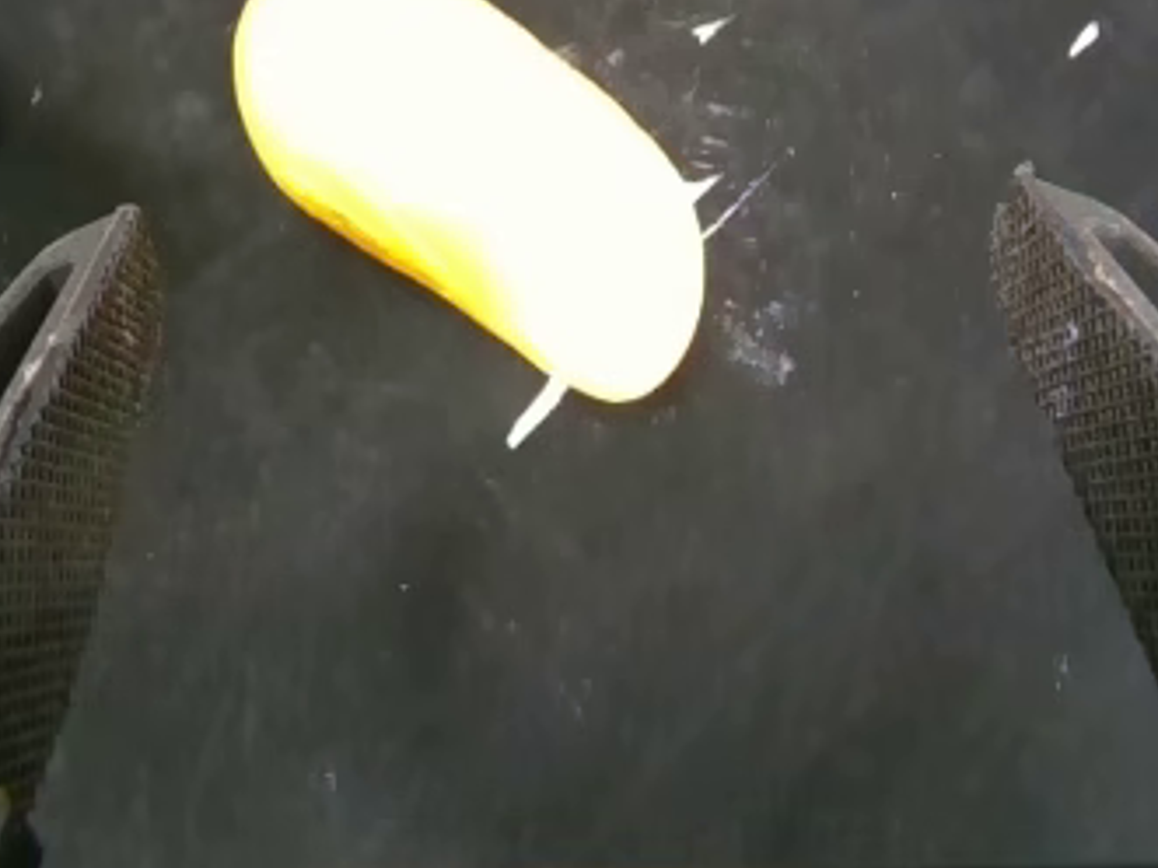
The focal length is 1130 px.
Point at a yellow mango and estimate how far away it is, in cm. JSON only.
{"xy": [439, 134], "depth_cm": 22.6}
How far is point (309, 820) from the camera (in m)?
0.227
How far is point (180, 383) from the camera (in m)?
0.244
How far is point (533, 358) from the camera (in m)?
0.245
